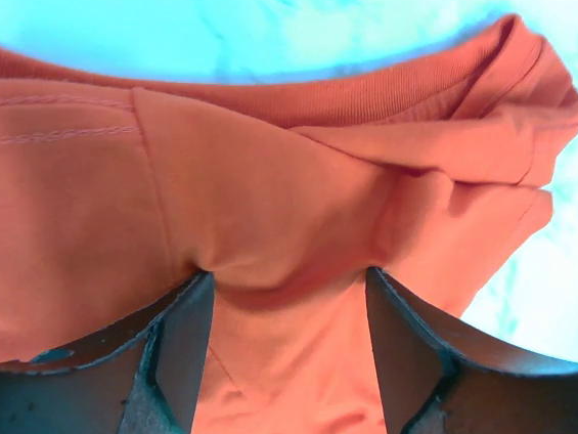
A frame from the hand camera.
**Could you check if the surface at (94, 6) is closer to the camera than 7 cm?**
no

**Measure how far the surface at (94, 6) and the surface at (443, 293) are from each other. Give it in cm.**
approx. 18 cm

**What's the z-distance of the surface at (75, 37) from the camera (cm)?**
approx. 10 cm

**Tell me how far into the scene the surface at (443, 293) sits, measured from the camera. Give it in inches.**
approx. 8 in

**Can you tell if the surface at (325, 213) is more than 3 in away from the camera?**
yes

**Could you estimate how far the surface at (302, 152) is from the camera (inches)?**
approx. 5 in

